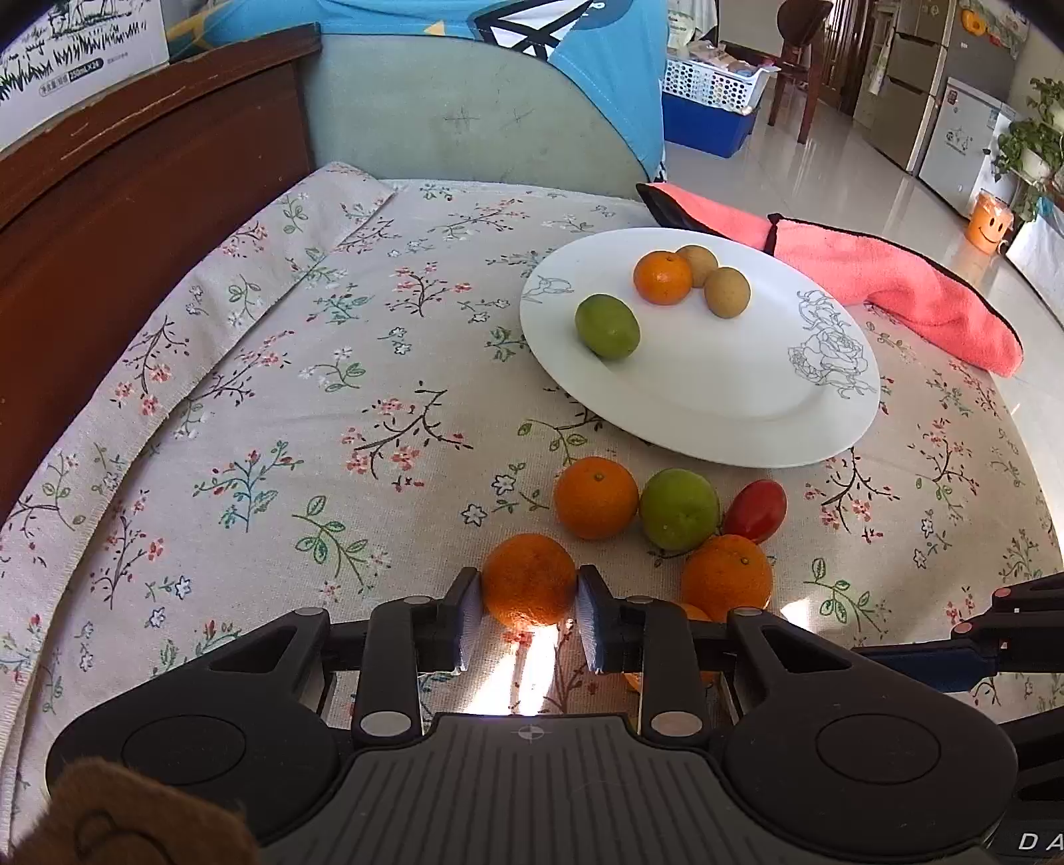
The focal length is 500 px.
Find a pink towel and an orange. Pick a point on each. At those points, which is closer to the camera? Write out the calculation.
Pink towel: pixel (858, 268), depth: about 27.2 cm
Orange: pixel (596, 494), depth: about 17.0 cm
Compare the depths: 17.0 < 27.2
Answer: orange
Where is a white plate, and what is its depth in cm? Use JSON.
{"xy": [777, 386], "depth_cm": 23.2}
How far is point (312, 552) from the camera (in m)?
0.176
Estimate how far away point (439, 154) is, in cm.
37.8
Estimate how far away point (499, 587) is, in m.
0.145
